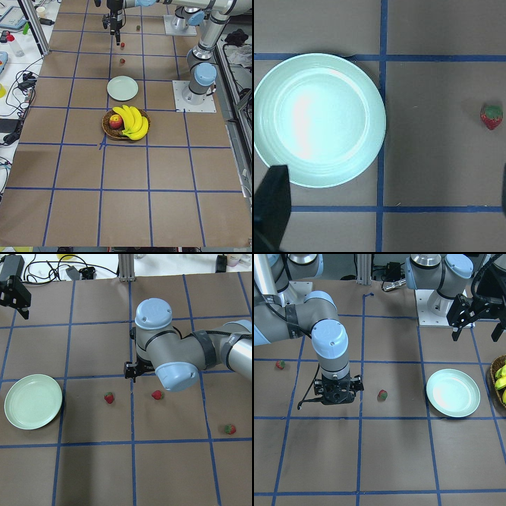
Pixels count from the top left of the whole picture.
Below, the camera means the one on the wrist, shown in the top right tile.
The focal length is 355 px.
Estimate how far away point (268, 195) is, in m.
0.119
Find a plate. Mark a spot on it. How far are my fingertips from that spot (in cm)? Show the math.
Where the fingertips would meet: at (395, 171), depth ≈ 15.9 cm
Plate: at (316, 118), depth ≈ 52.7 cm
Forward = object depth − fingertip depth = 52.7 − 15.9 = 36.8 cm
Right of the fingertips ≈ -9.1 cm
Down from the fingertips ≈ 1.1 cm
Distance = √(forward² + right² + down²) = √(36.8² + (-9.1)² + 1.1²) = 37.9 cm
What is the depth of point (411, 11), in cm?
51.5
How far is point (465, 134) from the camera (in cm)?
53.9
